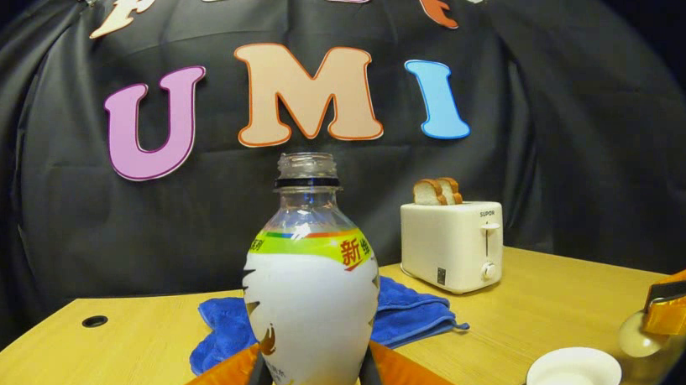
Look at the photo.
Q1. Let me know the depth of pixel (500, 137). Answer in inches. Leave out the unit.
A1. 33.0

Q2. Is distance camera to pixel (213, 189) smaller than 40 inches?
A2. yes

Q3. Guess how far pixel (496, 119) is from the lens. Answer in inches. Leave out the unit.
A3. 33.0

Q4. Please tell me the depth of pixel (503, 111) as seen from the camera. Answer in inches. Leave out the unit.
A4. 34.0

